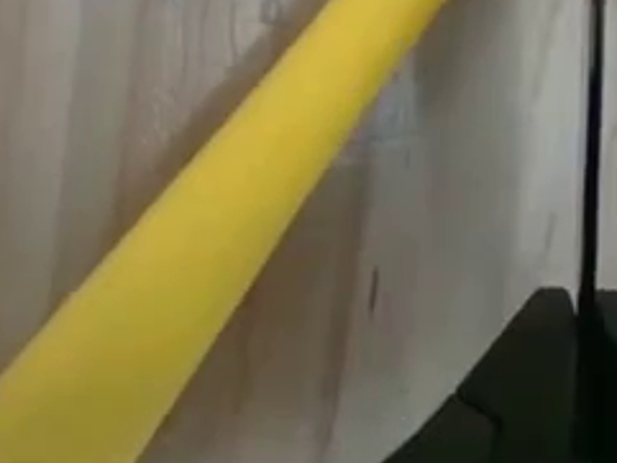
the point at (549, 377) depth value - 7.6 cm
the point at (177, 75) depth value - 8.7 cm
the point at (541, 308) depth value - 9.4 cm
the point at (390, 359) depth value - 10.0 cm
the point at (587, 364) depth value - 8.8 cm
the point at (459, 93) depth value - 9.4 cm
